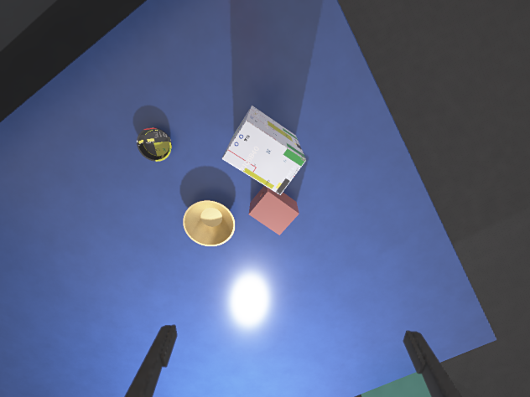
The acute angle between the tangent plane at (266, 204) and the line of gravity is 90°.
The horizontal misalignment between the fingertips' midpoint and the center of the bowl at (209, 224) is 225 mm.
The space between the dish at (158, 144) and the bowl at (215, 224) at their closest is 101 mm.
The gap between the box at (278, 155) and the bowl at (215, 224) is 122 mm.
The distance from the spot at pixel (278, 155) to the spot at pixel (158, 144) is 277 mm.
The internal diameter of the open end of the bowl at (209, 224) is 98 mm.
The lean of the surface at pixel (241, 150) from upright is 90°.
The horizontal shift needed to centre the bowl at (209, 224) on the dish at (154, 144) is 183 mm.
